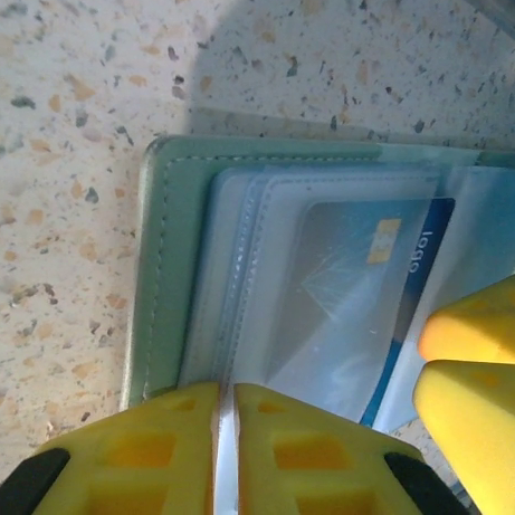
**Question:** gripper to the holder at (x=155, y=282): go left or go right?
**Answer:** left

